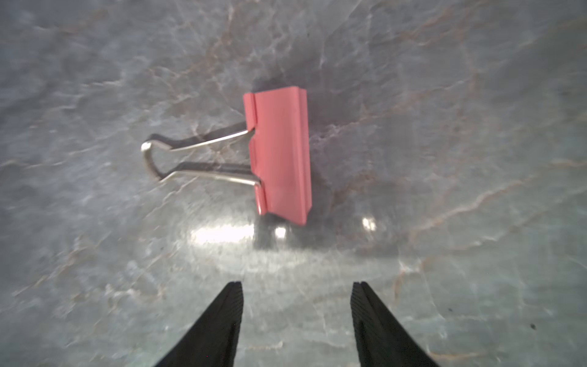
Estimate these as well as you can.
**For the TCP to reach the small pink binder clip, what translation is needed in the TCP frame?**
left: 8 millimetres, up: 75 millimetres, forward: 18 millimetres

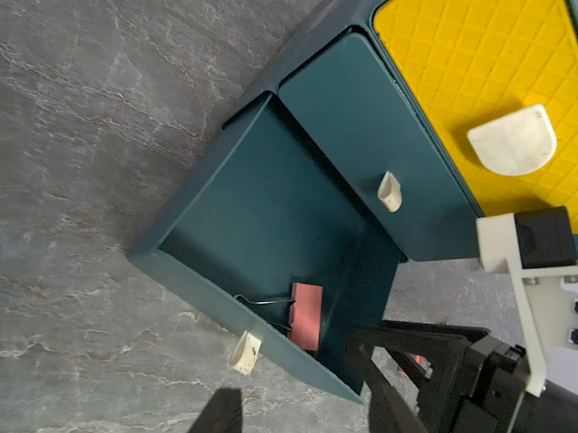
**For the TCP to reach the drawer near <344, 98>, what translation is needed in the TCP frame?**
right: 26 millimetres, up: 56 millimetres, forward: 144 millimetres

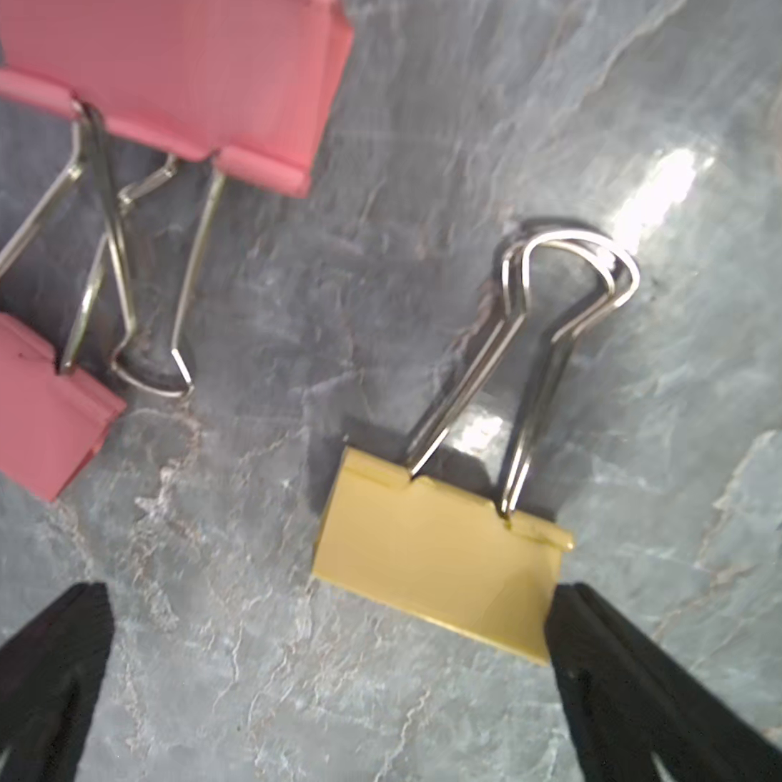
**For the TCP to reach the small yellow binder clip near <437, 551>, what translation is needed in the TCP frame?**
right: 23 millimetres, up: 8 millimetres, forward: 8 millimetres

